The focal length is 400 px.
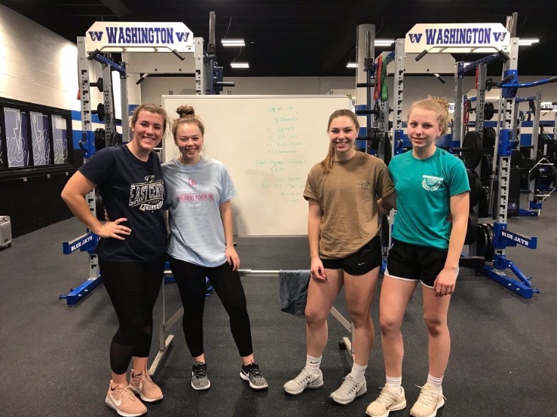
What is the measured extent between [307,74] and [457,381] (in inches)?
453

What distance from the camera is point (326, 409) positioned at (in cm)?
192

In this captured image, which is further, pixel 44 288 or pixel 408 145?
pixel 408 145

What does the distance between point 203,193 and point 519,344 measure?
225 centimetres

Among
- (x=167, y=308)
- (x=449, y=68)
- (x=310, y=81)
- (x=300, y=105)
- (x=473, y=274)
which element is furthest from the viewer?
(x=310, y=81)

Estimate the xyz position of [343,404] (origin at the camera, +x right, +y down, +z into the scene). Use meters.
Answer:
(0.32, 0.96, 1.95)

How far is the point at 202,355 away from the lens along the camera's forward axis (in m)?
2.12

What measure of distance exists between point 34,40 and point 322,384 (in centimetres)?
665

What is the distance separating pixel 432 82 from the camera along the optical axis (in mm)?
12178

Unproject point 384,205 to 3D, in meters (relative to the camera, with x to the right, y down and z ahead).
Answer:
(0.49, -0.02, 1.85)

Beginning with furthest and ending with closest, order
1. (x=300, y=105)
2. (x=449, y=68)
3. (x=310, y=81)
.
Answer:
(x=310, y=81) > (x=449, y=68) > (x=300, y=105)

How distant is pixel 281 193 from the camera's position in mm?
2529

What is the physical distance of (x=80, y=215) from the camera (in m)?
1.70

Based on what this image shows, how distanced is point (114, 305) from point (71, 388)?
0.71 meters

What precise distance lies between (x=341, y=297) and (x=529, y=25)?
331 inches

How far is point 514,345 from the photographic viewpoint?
8.46 feet

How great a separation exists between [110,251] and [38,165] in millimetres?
5519

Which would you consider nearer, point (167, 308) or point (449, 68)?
point (167, 308)

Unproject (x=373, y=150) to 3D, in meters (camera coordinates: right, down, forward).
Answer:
(1.02, -0.63, 4.30)

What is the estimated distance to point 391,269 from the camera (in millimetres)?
1752

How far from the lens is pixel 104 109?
404cm

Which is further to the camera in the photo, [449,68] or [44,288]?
[449,68]

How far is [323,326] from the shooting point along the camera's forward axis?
194cm
